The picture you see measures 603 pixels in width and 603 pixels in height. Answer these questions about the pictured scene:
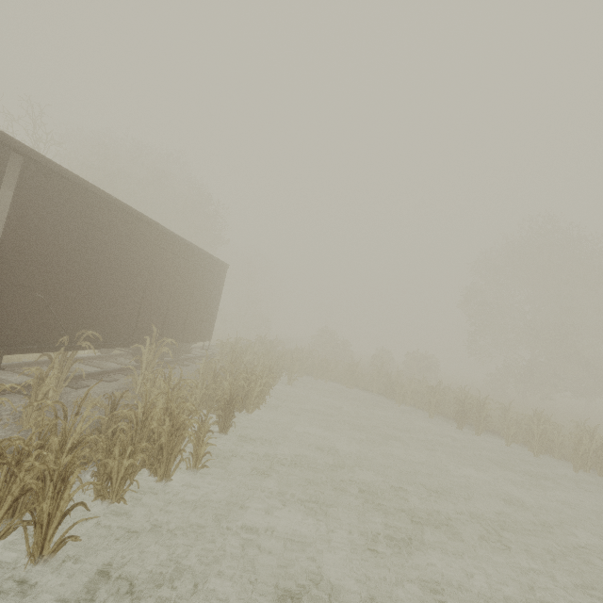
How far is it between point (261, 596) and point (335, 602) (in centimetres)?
110

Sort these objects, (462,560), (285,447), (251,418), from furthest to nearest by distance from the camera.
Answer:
(251,418) > (285,447) > (462,560)

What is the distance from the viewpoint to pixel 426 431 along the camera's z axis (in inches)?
535

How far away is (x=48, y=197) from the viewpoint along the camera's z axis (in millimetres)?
5746

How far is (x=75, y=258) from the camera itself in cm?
654

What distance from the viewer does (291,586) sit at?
177 inches

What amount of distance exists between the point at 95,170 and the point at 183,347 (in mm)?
17854

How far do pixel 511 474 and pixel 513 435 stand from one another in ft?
15.8

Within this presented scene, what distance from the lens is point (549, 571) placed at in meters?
6.01

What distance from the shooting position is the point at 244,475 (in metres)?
7.18

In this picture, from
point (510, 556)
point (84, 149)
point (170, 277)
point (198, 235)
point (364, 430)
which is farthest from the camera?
point (84, 149)

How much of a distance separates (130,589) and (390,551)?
4.37 m

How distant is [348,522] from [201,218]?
24887 mm

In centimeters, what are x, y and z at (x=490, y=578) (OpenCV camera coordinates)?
(344, 505, 548)

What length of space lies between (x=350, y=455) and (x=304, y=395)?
6.44 metres

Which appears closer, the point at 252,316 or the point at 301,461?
the point at 301,461

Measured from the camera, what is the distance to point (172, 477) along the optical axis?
649 centimetres

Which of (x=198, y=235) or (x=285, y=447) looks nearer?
(x=285, y=447)

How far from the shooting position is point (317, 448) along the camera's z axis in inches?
376

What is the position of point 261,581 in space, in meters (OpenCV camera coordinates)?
(-0.59, 4.15, 4.47)

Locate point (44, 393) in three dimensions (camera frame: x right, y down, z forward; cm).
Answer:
(-487, 174, 571)
